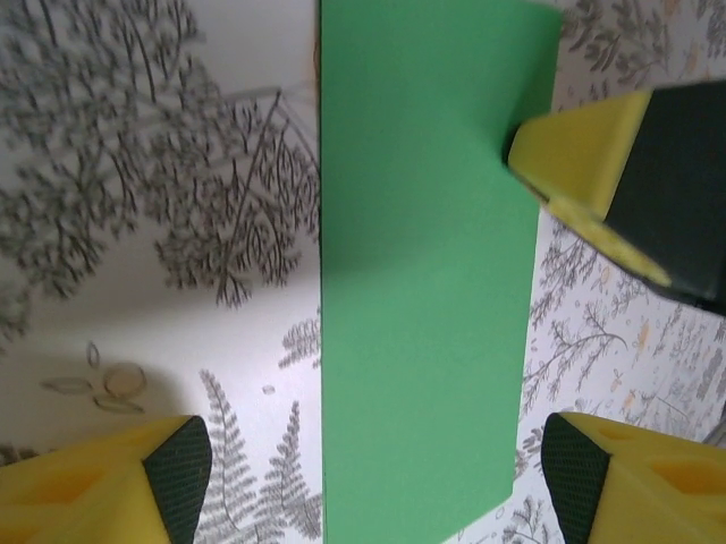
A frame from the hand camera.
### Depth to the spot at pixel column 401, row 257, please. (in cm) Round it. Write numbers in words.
Thirteen centimetres

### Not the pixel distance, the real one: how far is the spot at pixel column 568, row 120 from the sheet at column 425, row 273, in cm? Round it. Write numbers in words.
Six centimetres

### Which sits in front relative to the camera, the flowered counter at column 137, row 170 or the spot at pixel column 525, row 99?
The flowered counter at column 137, row 170

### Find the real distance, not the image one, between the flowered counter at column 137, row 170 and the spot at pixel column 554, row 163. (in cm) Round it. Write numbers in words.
Eleven centimetres

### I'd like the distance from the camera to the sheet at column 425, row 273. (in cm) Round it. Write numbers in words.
Fourteen centimetres

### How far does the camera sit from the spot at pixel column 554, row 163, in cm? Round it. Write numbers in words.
Thirteen centimetres

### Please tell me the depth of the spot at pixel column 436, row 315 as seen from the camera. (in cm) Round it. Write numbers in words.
Fourteen centimetres

